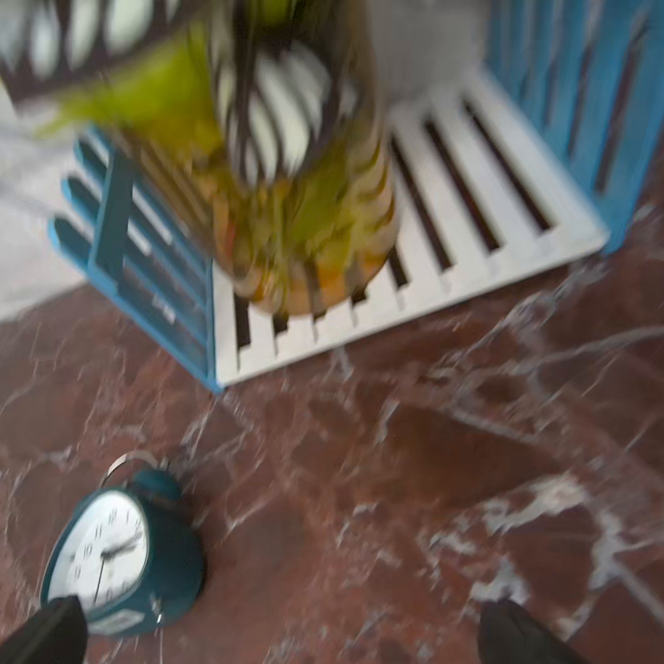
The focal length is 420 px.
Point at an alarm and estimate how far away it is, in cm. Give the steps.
Location: (127, 557)
Edges: (74, 513), (198, 593)
Size in pixels = sqrt((198 - 74)^2 + (593 - 513)^2) = 148 px
True size ≈ 9.7 cm
Depth = focal length * true size / size in pixels = 420 * 9.7 / 148 = 27.5 cm
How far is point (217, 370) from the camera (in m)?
0.333
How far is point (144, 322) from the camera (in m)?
0.275
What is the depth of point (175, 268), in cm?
33.5
